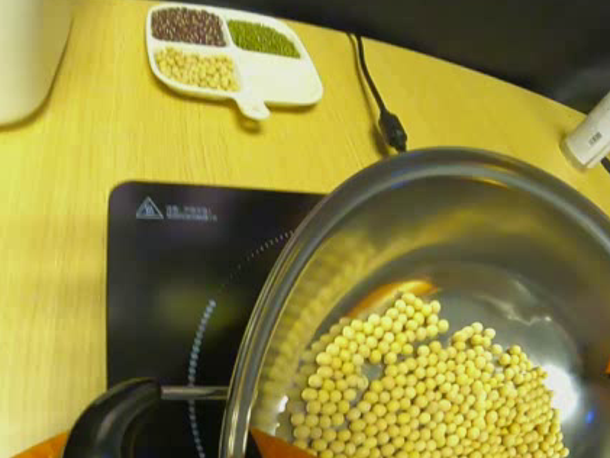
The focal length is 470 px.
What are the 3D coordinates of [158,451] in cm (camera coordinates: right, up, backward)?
(-5.6, -10.8, -16.9)

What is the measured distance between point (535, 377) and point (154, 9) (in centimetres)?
46.3

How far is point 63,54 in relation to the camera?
0.319m

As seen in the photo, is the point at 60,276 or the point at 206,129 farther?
the point at 206,129

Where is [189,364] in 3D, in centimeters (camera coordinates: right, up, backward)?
(-4.9, -6.8, -19.1)

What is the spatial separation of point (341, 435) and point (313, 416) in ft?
0.058

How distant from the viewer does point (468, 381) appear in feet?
0.784

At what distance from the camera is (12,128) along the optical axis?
0.852ft

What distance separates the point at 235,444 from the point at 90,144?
0.245 meters

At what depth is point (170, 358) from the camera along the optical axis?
18.9 centimetres

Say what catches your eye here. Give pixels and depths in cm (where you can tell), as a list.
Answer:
- small white bottle [609, 122]
- black cable [374, 89]
- black induction cooktop [174, 255]: 21.7 cm
- white divided dish [232, 60]: 37.3 cm

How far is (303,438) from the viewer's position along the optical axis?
18.6cm

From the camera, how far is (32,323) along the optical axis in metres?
0.199

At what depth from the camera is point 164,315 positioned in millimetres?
198

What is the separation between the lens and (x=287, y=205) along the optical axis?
0.854 ft

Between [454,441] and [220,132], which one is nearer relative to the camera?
[454,441]

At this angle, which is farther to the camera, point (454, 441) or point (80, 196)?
point (80, 196)

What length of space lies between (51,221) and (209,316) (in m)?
0.117
